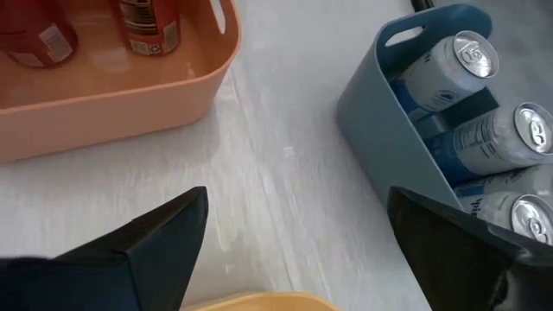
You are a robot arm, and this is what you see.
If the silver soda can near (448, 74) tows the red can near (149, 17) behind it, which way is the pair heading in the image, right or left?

Right.

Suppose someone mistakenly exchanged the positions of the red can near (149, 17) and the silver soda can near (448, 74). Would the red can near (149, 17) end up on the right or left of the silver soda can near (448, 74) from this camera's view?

Right.

